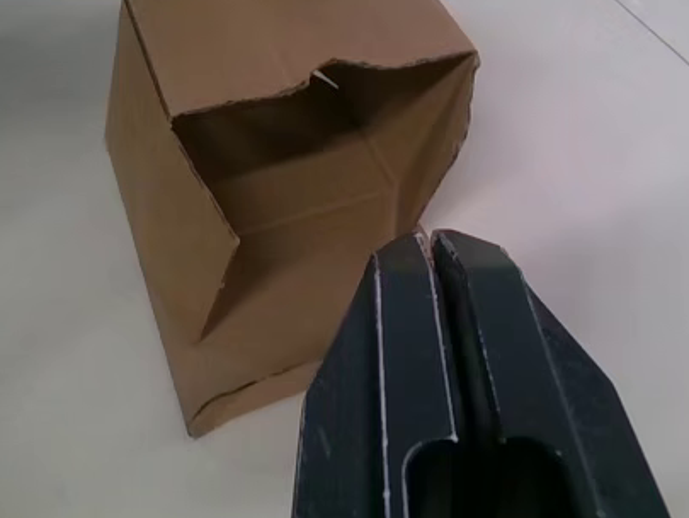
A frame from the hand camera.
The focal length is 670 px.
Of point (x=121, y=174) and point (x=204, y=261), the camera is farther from point (x=121, y=174).
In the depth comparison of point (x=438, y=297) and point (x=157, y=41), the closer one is point (x=438, y=297).
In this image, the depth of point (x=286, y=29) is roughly 215mm.
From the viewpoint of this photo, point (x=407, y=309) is 72mm away.
